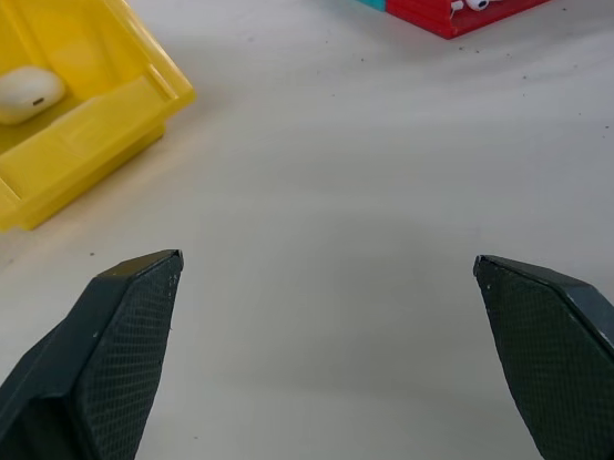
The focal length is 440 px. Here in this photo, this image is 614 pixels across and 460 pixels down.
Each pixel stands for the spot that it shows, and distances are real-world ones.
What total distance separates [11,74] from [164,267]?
0.299 m

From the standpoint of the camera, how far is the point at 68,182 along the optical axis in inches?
8.79

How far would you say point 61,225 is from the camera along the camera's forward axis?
0.798ft

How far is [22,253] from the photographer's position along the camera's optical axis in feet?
0.765

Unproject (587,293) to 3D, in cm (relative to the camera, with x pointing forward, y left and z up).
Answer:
(7.3, -4.7, -1.1)

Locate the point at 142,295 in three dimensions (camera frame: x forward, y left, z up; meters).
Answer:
(0.075, 0.029, -0.012)

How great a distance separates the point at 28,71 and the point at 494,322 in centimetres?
34.3

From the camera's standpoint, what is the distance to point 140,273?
0.254ft

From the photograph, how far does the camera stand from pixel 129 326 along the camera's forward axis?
0.069 meters

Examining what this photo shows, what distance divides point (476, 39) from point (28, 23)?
0.320 m

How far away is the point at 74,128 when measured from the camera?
0.229 metres

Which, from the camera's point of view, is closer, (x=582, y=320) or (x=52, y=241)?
(x=582, y=320)

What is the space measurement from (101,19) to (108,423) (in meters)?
0.274

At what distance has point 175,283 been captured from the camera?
99 mm

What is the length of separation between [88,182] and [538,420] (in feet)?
0.830

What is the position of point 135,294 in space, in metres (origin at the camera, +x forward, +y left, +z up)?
(0.073, 0.029, -0.011)

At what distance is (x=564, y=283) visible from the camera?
0.075 m

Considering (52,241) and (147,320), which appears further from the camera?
(52,241)

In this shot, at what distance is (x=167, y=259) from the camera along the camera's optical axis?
93 mm

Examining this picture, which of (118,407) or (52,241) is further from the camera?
(52,241)

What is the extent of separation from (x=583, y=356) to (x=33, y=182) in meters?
0.236
